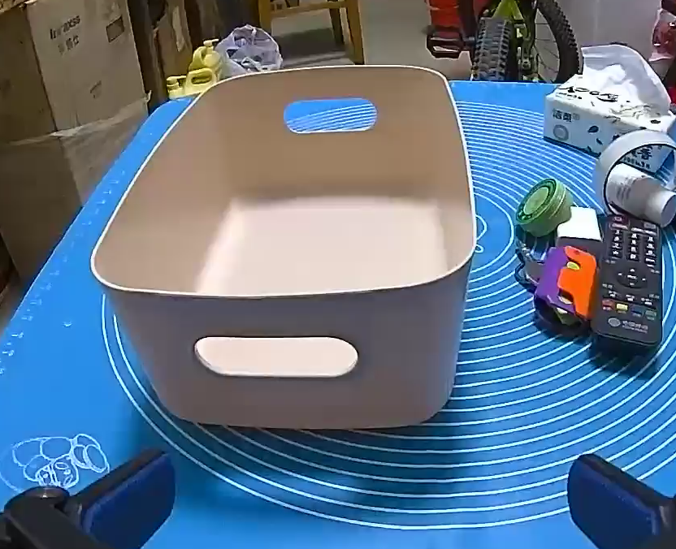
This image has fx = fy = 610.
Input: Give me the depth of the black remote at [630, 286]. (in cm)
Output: 39.3
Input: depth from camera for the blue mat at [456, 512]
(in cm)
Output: 29.9
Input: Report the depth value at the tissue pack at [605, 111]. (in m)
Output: 0.558
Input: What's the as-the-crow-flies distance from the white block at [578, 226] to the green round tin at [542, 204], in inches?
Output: 1.3
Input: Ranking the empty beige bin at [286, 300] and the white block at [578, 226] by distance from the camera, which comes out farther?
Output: white block
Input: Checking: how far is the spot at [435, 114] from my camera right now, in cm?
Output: 48.0
